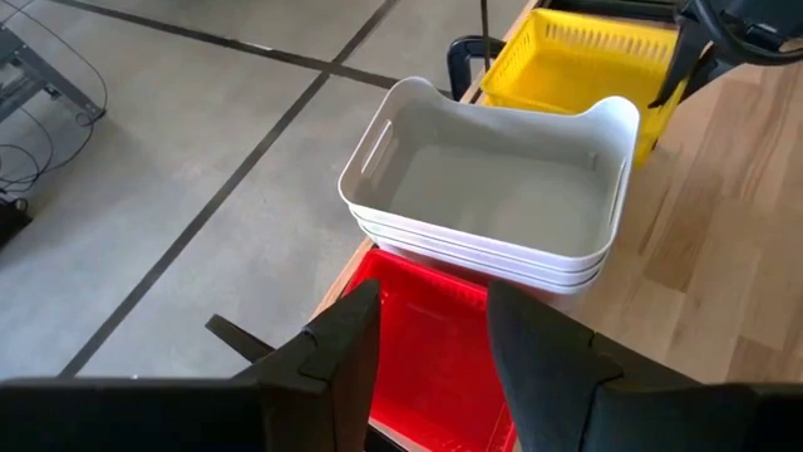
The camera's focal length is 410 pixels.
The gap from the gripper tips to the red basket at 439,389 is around 285 millimeters.
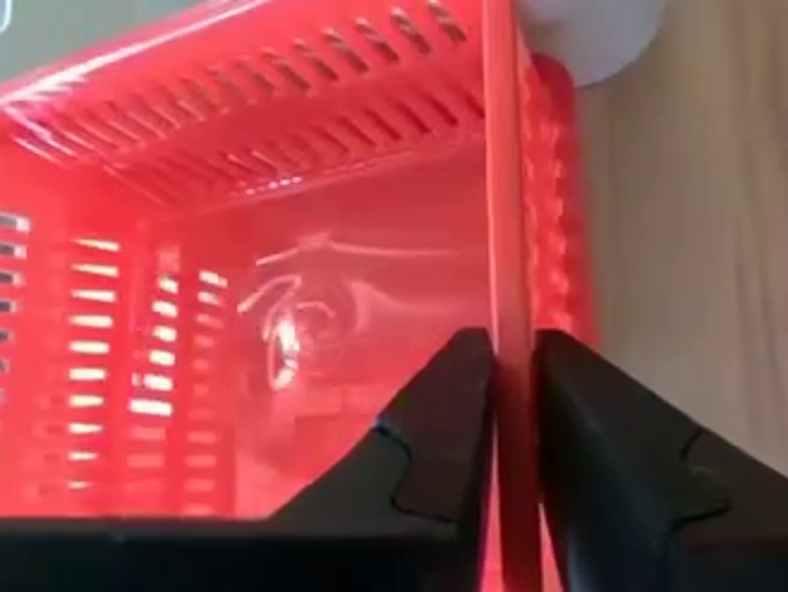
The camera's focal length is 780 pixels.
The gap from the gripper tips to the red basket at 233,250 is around 127 millimeters.
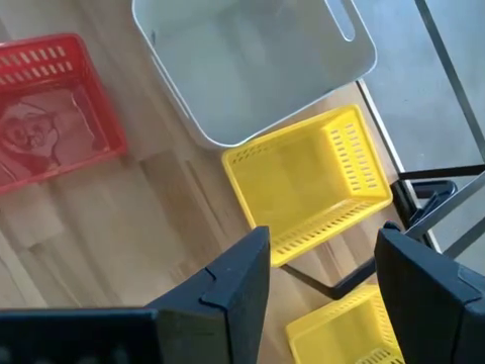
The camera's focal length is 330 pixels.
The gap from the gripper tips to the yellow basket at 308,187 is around 300 millimeters.
